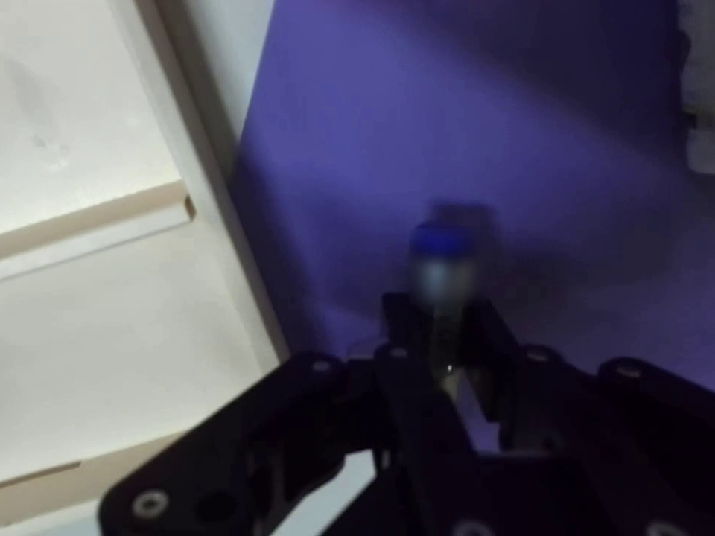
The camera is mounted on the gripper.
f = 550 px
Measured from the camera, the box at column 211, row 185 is 146 millimetres away.
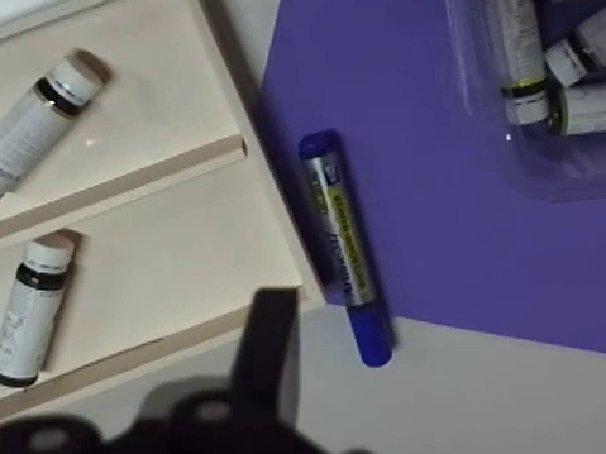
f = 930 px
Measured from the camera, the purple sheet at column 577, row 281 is 499 millimetres away.
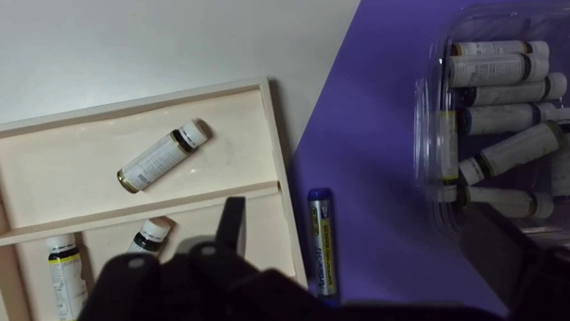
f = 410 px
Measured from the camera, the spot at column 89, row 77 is 347 millimetres away.
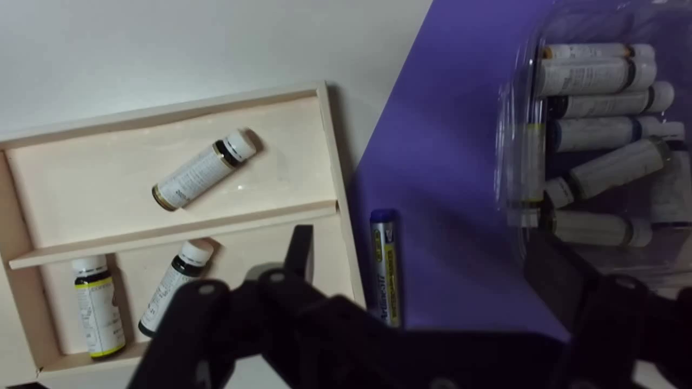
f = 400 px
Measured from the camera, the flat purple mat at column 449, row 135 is 299 millimetres away.
